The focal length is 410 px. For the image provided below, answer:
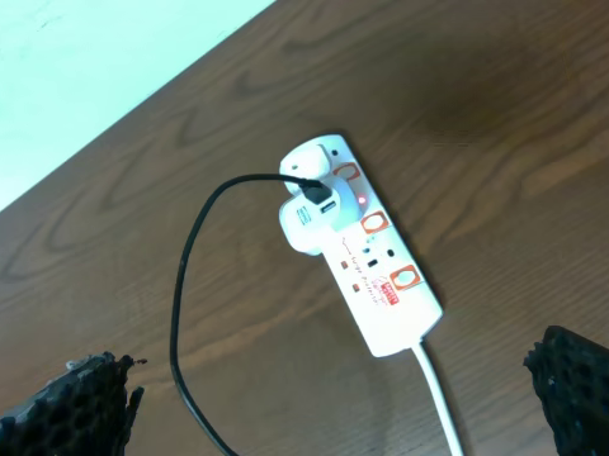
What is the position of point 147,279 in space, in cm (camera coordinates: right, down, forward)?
(-17.9, 5.9, 47.6)

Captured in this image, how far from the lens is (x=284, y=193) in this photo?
428mm

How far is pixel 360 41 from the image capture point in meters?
0.432

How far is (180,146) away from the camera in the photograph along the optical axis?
1.651ft

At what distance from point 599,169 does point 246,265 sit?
0.322m

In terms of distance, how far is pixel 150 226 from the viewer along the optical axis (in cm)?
49.3

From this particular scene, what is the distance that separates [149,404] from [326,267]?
241mm

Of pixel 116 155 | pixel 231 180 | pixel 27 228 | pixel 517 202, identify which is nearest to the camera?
pixel 517 202

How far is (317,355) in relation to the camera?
14.70 inches

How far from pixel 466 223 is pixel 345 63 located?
0.698 feet

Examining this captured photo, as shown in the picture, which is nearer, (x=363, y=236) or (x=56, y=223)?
(x=363, y=236)

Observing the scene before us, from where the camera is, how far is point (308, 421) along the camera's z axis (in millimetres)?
363

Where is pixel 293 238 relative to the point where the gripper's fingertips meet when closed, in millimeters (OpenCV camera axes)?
(-11, -25, 253)

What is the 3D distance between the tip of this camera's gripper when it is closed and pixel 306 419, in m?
0.301

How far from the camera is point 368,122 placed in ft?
1.334

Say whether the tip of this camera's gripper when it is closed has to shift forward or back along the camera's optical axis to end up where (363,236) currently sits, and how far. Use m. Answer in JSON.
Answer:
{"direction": "forward", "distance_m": 0.259}

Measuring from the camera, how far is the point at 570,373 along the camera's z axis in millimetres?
79

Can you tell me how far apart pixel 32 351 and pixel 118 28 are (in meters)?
0.409

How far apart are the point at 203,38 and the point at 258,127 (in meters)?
0.145

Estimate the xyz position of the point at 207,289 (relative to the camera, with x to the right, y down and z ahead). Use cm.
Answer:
(-10.2, 6.5, 43.9)

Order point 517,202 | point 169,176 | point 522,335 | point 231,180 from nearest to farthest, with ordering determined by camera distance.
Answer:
point 522,335
point 517,202
point 231,180
point 169,176

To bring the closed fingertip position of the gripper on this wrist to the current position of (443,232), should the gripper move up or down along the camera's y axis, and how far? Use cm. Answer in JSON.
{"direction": "up", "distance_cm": 3.1}

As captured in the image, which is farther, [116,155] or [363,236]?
[116,155]

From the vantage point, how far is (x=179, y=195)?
1.594 feet

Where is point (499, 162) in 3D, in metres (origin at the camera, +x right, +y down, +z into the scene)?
(0.167, -0.056, 0.347)

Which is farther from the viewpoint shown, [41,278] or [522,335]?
[41,278]

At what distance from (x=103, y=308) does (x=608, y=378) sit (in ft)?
1.706
